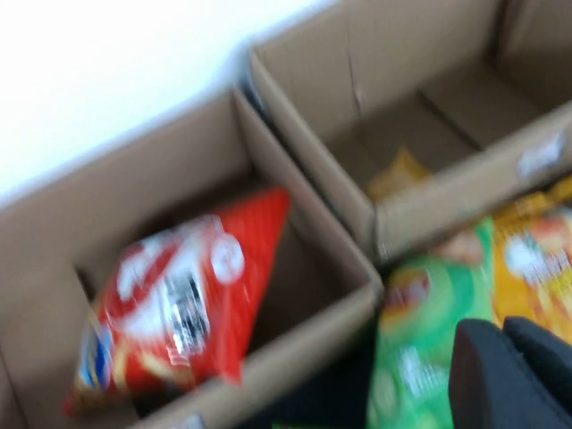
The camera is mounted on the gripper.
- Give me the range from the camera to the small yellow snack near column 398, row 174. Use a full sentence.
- The small yellow snack near column 398, row 174 is at a depth of 52 cm.
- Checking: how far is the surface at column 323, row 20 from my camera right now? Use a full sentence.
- The depth of the surface at column 323, row 20 is 42 cm.
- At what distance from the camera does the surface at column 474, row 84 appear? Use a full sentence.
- From where the picture was taken, the surface at column 474, row 84 is about 57 cm away.
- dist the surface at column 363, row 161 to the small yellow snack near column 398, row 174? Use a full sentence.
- From the surface at column 363, row 161 to the small yellow snack near column 398, row 174 it is 4 cm.
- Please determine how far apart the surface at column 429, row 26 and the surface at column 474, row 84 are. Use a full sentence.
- A straight line from the surface at column 429, row 26 to the surface at column 474, row 84 would be 11 cm long.
